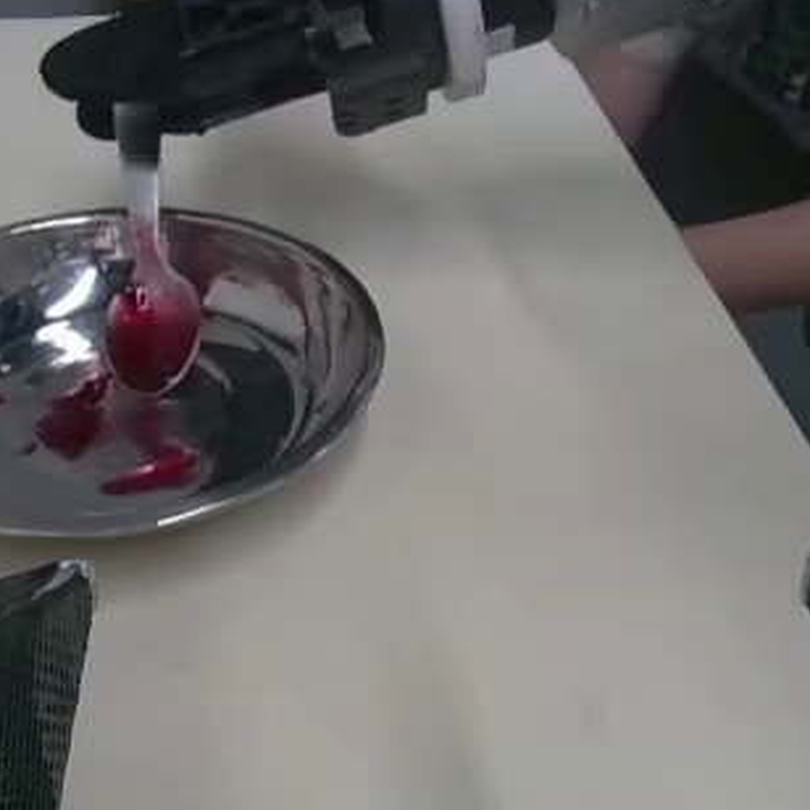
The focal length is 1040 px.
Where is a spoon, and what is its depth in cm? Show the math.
Pixel: (153, 316)
Edges: (153, 109), (153, 393)
Size in pixels = 393 - 109 = 284 px
True size ≈ 8.5 cm
Distance = focal length * true size / size in pixels = 1040 * 8.5 / 284 = 31.1 cm
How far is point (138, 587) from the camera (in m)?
0.24
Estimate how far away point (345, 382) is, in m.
0.27
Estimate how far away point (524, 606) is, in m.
0.24
